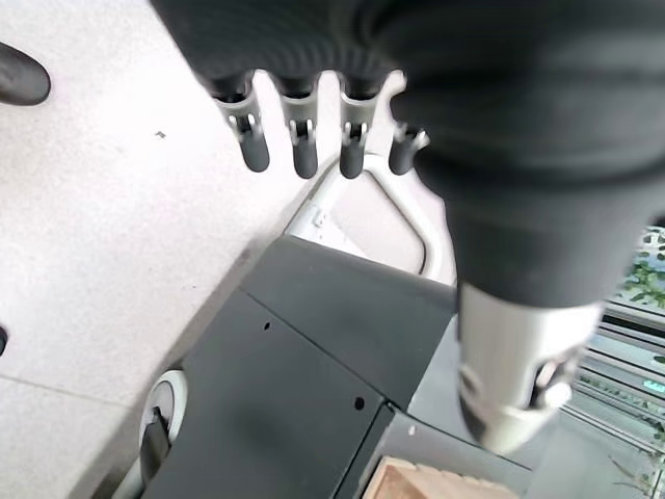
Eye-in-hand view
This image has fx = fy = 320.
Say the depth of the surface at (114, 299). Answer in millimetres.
About 455 millimetres from the camera.
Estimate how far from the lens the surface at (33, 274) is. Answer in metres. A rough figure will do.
About 0.40 metres.
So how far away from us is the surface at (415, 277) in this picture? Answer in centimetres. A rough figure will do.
Estimated at 35 centimetres.
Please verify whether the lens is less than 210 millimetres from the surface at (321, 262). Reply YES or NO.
NO.
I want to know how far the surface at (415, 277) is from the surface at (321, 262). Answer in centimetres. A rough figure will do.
13 centimetres
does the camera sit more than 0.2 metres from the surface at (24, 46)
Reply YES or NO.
YES.
